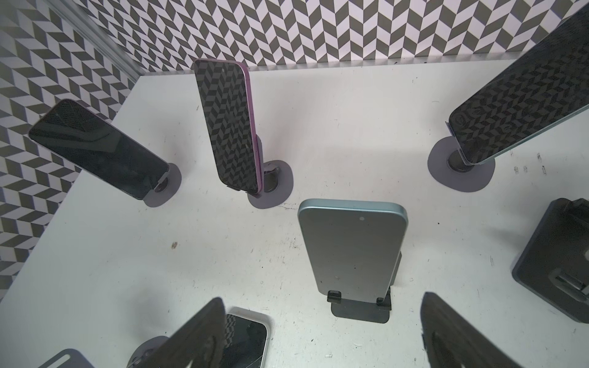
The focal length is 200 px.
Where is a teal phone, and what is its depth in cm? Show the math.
Position in the image: (352, 248)
Edge pixels: (307, 252), (399, 264)
Apparent size = √((399 - 307)² + (264 - 252)²) = 93 px
Real size ≈ 7.3 cm
Depth = focal length × real size / apparent size = 200 × 7.3 / 93 = 15.7 cm
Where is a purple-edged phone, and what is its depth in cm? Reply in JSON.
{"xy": [229, 127], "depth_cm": 24.5}
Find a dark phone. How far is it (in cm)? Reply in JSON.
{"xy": [99, 149], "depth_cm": 29.7}
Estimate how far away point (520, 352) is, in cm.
21.2
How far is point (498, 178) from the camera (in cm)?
28.0
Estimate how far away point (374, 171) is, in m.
0.32
